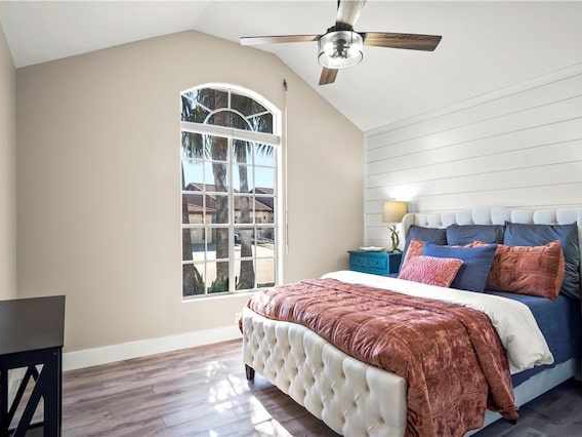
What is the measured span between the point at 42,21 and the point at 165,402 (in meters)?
2.84

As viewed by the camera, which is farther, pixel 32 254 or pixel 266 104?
pixel 266 104

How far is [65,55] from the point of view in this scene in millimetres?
3168

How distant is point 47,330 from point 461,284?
108 inches

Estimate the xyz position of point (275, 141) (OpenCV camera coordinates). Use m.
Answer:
(-0.20, -0.96, 4.48)

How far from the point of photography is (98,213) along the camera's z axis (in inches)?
132

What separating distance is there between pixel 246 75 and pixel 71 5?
2064 millimetres

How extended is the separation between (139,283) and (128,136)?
1445mm

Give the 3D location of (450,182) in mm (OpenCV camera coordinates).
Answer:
(1748, -399, 3966)

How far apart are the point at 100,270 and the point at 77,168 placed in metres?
0.96

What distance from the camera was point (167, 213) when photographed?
3708mm

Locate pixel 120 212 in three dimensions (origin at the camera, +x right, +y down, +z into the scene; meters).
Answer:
(-1.65, -0.05, 3.46)

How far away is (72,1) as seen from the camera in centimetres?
240

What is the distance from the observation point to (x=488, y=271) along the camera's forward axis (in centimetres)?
284

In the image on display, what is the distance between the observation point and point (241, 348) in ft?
12.3

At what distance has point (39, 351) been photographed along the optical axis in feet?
4.52

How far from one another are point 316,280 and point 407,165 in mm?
2121

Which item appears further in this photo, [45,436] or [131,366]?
[131,366]

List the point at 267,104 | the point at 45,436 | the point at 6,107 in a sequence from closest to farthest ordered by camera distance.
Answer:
the point at 45,436, the point at 6,107, the point at 267,104

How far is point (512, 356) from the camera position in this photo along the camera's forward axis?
2.08 m

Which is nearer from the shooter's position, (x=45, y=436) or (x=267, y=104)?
(x=45, y=436)

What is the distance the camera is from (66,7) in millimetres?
2434

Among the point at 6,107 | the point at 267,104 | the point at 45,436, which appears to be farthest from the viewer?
the point at 267,104
